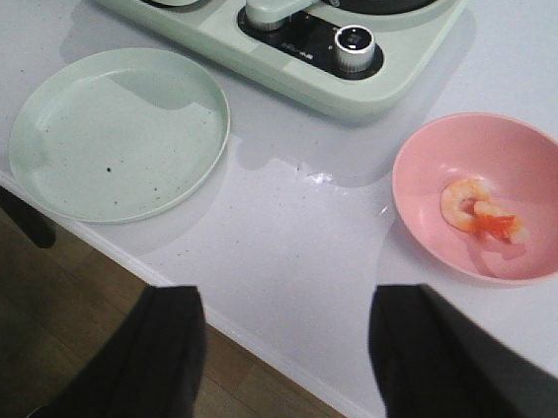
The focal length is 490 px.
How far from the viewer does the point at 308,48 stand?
397mm

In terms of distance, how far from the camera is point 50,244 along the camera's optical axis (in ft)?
4.074

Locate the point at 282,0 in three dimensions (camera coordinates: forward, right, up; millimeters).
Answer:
(366, 3, 159)

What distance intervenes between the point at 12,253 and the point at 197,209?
1.048 meters

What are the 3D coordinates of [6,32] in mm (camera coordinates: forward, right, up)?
(501, -283, 184)

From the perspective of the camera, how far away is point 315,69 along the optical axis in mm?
387

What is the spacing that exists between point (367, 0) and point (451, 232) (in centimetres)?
20.2

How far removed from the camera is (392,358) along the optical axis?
9.3 centimetres

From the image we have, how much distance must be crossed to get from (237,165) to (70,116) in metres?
0.162

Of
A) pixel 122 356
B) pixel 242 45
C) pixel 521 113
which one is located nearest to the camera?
pixel 122 356

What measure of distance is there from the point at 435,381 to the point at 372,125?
0.370m

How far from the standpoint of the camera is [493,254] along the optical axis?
1.191ft

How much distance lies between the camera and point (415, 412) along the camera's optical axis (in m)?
0.079

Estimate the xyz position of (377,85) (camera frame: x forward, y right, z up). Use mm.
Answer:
(379, 77, 97)

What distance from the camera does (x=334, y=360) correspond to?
1.111 feet

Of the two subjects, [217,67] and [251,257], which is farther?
[217,67]

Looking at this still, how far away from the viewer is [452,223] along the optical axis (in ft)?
1.229

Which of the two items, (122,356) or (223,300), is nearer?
(122,356)

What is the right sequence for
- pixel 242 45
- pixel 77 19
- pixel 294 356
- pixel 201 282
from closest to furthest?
pixel 294 356
pixel 201 282
pixel 242 45
pixel 77 19

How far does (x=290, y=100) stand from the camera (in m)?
0.448

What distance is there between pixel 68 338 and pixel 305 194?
93.9cm

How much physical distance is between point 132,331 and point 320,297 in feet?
0.905

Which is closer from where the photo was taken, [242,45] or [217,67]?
[242,45]
